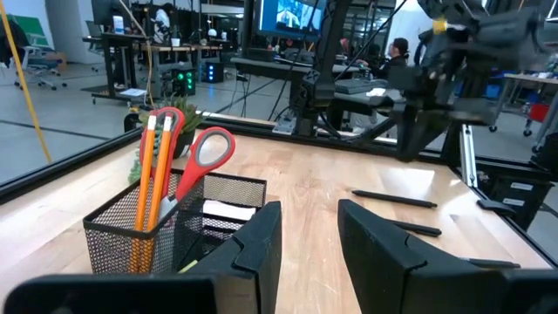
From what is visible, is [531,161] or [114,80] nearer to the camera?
[531,161]

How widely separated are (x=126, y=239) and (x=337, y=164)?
47.9 cm

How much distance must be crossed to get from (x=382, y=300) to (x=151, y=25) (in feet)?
15.110

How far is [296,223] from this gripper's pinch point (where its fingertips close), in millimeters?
296

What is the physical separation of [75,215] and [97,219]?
203 millimetres

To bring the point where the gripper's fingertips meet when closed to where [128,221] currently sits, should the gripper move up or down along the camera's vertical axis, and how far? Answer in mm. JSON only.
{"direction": "down", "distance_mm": 34}

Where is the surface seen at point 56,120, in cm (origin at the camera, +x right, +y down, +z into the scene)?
(-258.5, -45.2, 321.1)

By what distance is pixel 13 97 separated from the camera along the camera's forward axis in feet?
12.612

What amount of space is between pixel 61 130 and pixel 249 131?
10.382ft

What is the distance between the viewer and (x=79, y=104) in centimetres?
388.3

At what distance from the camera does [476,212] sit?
18.83 inches

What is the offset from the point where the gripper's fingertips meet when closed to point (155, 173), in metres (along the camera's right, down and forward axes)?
(-0.129, -0.007, 0.158)

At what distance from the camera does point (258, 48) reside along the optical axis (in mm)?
1335

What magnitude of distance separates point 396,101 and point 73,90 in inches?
218.54

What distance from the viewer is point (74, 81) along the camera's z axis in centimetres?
492.3

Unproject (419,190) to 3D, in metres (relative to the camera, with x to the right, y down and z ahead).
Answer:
(0.264, 0.058, 0.536)

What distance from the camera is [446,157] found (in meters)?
0.679

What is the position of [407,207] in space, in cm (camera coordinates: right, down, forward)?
(21.2, 7.9, 47.3)

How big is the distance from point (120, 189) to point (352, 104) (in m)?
0.903

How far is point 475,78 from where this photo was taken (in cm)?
36.9

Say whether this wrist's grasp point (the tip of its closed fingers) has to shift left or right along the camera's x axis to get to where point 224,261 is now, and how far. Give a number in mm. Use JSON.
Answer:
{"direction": "left", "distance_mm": 23}

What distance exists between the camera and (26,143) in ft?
8.452

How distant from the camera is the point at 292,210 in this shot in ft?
1.403

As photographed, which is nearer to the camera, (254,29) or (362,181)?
(362,181)

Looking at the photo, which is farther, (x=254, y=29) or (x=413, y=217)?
(x=254, y=29)

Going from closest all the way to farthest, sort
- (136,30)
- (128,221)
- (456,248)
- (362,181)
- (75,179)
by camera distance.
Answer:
1. (128,221)
2. (456,248)
3. (75,179)
4. (362,181)
5. (136,30)

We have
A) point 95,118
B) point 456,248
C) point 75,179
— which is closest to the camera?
point 456,248
